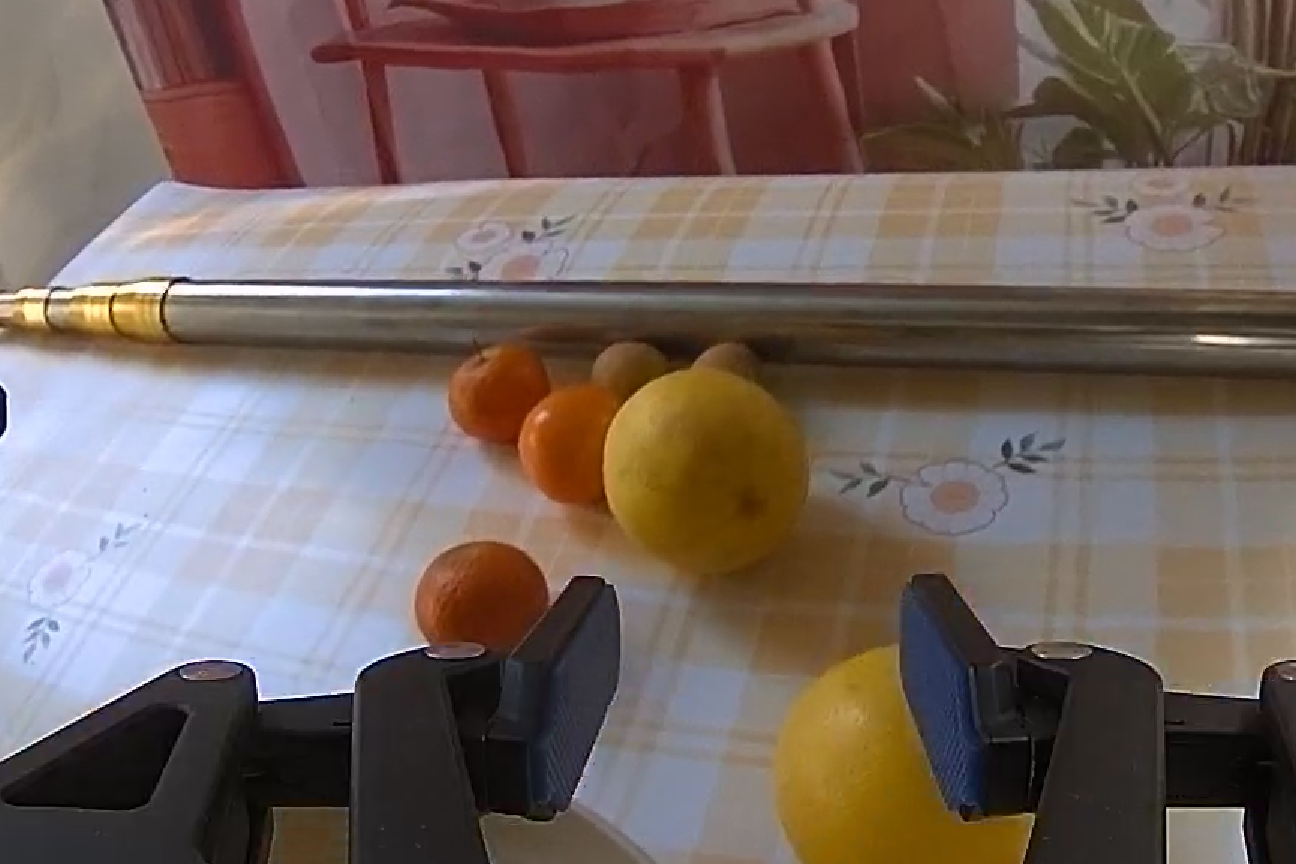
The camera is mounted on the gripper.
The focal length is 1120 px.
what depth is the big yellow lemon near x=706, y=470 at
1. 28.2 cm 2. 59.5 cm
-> 1
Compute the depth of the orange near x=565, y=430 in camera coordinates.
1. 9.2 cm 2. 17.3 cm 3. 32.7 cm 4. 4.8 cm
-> 3
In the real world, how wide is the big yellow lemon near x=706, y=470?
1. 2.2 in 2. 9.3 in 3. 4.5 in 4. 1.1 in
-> 1
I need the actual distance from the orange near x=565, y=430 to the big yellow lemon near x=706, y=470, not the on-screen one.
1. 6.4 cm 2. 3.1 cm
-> 1
